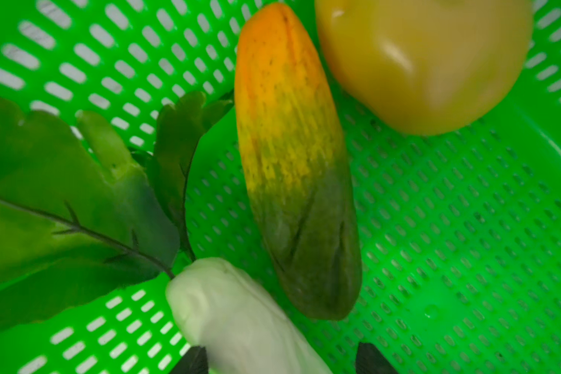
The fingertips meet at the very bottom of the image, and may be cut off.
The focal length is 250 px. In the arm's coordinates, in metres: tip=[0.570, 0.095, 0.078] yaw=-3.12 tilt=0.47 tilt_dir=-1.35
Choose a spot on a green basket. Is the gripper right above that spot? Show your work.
Green basket: at (500, 307)
Spot straight below the gripper: (275, 357)
Offset right in the image ≈ 0.120 m
Offset up in the image ≈ 0.000 m
Image right, in the arm's axes = (cos(yaw), sin(yaw)) = (cos(-3.12), sin(-3.12)) = (-1.000, -0.022)
Image up, in the arm's axes = (-sin(yaw), cos(yaw)) = (0.022, -1.000)
Move = offset right × image right + offset up × image up = 0.120 × (-1.000, -0.022) + 0.000 × (0.022, -1.000) = (-0.120, -0.003) m
Goal = tip + move = (0.570, 0.095) + (-0.120, -0.003) = (0.450, 0.092) m
Length of the move = √((-0.120)² + (-0.003)²) = 0.120 m
Lined up (within 0.02 m)? 0.120 ≥ 0.02, so no
